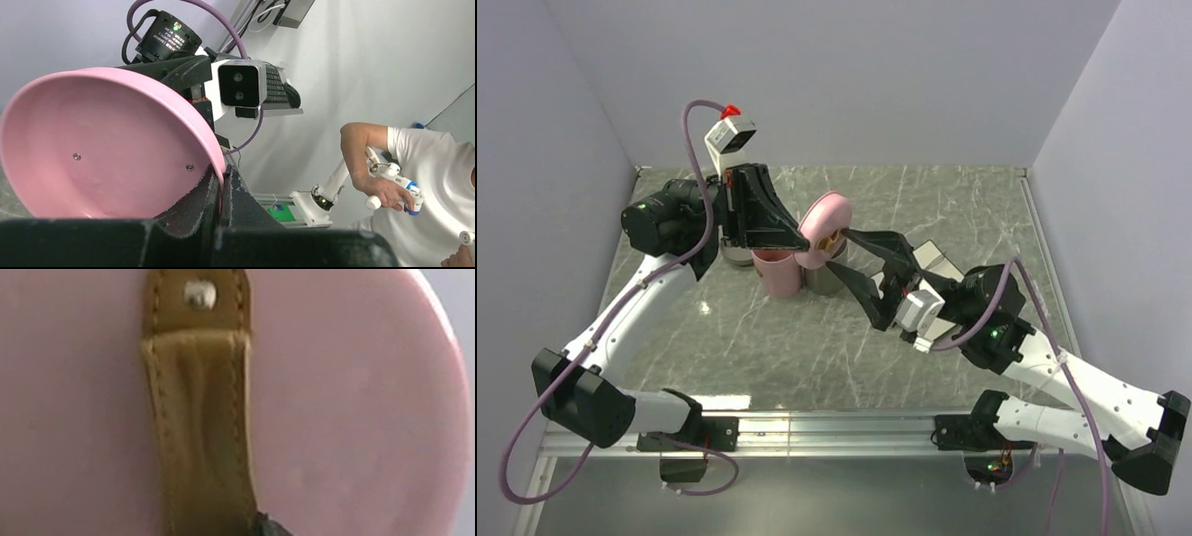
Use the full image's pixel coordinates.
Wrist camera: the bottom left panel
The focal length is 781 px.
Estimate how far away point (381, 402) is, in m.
0.147
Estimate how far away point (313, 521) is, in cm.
15.1
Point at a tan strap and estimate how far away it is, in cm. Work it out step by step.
Position in the image: (204, 456)
Opposite edges: (159, 454), (249, 452)
Span in pixels = √((249 - 159)² + (454 - 452)²) = 90 px
True span ≈ 1.6 cm
Distance from the camera = focal length × true span / span in pixels = 781 × 1.6 / 90 = 13.9 cm
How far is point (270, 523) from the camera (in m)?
0.137
